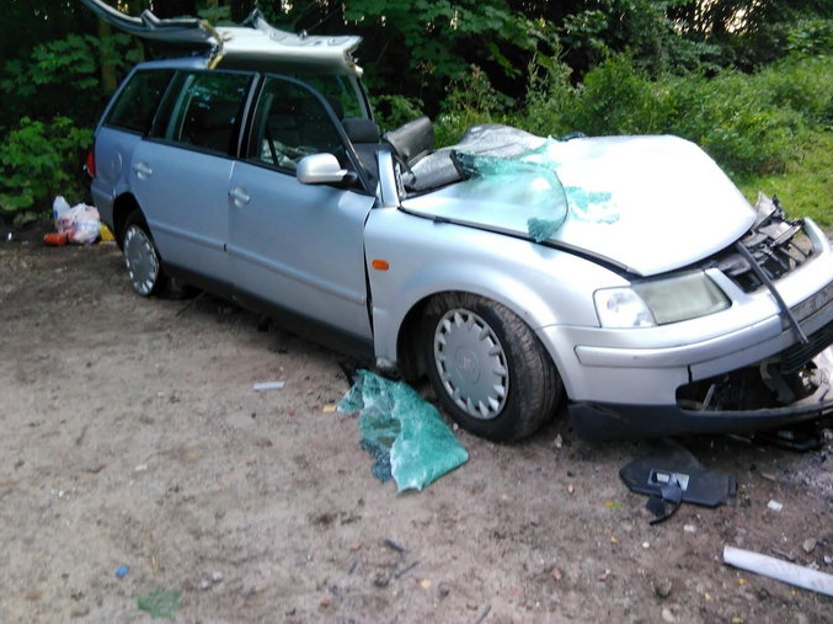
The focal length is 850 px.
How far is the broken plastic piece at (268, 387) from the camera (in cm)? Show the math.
Edge pixels: (252, 388), (285, 384)
True size ≈ 18.1 cm
Size in pixels = √((285 − 252)² + (388 − 384)²) = 33 px
Depth = focal length × true size ÷ size in pixels = 850 × 18.1 ÷ 33 = 466.2 cm
